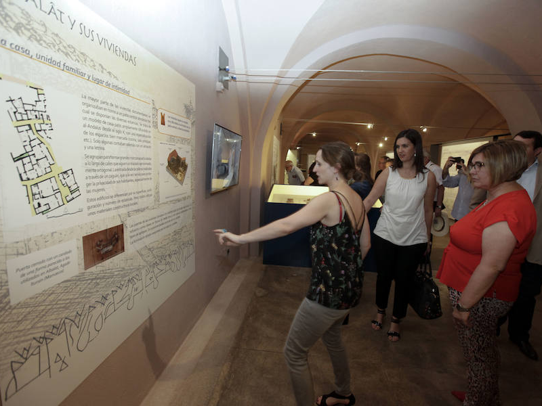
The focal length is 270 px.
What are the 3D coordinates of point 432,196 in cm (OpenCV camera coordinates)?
(146, -6, 245)

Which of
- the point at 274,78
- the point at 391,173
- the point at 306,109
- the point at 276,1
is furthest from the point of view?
the point at 306,109

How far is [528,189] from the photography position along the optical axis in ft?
7.88

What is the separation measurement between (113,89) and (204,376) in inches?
81.8

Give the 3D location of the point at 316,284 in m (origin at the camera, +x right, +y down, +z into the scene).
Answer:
(0.24, 0.44, 1.47)

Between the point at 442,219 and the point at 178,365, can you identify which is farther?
the point at 442,219

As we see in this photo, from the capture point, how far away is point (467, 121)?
364 inches

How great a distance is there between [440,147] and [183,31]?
9.15m

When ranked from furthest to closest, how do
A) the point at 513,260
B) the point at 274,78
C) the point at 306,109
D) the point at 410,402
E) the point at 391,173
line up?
the point at 306,109 > the point at 274,78 > the point at 391,173 > the point at 410,402 > the point at 513,260

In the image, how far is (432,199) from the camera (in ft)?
8.14

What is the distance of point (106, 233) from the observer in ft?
4.60

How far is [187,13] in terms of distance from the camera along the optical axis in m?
2.19

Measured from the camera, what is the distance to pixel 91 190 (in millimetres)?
1292

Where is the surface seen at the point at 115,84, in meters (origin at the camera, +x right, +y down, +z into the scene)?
(-0.78, -0.60, 1.40)

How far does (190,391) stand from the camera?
78.6 inches

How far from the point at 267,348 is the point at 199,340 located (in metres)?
0.63

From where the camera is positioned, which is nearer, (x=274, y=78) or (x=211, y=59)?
(x=211, y=59)

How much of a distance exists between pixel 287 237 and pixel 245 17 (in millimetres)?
3156

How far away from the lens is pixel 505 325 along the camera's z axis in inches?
121

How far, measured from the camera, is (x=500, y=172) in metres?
1.37

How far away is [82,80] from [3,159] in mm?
492

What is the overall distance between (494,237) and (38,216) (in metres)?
1.94

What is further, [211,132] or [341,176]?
[211,132]
